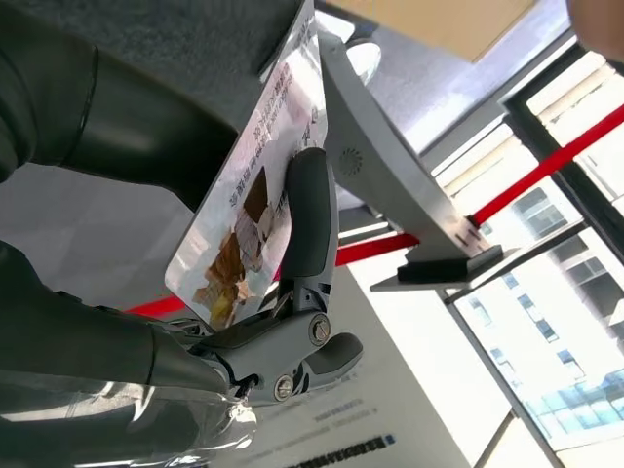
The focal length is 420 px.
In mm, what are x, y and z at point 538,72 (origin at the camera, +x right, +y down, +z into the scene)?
(1780, -1273, 3420)

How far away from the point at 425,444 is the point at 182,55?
3.034m

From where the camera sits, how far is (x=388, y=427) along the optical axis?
3289 mm

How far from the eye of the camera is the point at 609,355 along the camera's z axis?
3.422 meters

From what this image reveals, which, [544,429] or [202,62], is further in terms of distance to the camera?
[544,429]

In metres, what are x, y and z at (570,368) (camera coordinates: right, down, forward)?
(2.150, 1.119, 3.599)

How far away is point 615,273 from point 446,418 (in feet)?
5.674

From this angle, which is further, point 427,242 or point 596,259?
point 596,259

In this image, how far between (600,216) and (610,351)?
109.2cm

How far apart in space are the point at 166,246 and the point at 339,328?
1.638 metres

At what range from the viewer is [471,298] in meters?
4.048

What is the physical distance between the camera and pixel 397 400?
10.593ft

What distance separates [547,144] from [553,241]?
789 mm

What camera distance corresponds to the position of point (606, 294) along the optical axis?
11.113 feet

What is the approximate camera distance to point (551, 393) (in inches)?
145.81

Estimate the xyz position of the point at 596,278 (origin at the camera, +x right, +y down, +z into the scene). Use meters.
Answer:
(2.230, 0.351, 3.422)

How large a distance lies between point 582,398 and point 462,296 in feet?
4.004

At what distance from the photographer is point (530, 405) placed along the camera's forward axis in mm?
3809

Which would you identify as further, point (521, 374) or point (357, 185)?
point (521, 374)

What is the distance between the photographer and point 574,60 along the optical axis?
3.263m

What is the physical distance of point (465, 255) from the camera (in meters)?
1.228
